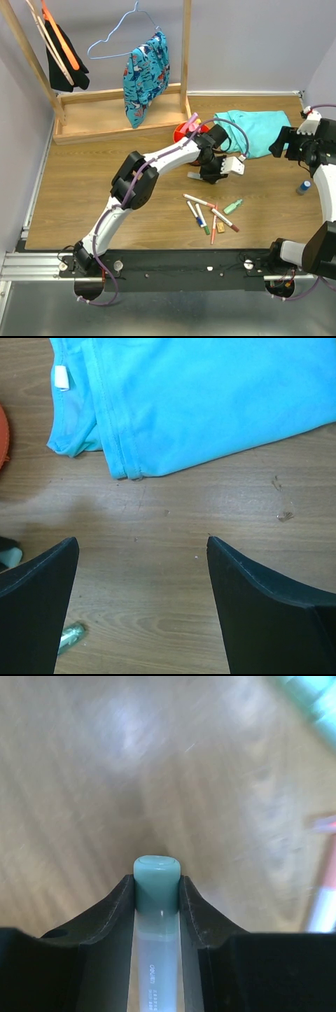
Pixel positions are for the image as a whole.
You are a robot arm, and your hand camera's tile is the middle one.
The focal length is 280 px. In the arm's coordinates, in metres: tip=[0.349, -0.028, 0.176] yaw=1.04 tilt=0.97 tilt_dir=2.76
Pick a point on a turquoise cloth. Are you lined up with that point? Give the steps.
Turquoise cloth: at (206, 401)
Where the gripper would land if lowered straight down: (178, 536)
Gap right in the image ~ 0.035 m
Gap up in the image ~ 0.142 m
Image right, in the arm's axes = (cos(yaw), sin(yaw)) = (cos(1.04), sin(1.04)) = (0.506, 0.862)
Image up, in the arm's axes = (-sin(yaw), cos(yaw)) = (-0.862, 0.506)
Move = gap right * image right + gap up * image up = 0.035 * (0.506, 0.862) + 0.142 * (-0.862, 0.506) = (-0.105, 0.102) m
Goal = tip + move = (0.349, -0.028) + (-0.105, 0.102) = (0.244, 0.074) m
Distance to move = sqrt((-0.105)**2 + 0.102**2) = 0.146 m
Lined up (within 0.02 m)? 0.146 >= 0.02, so no
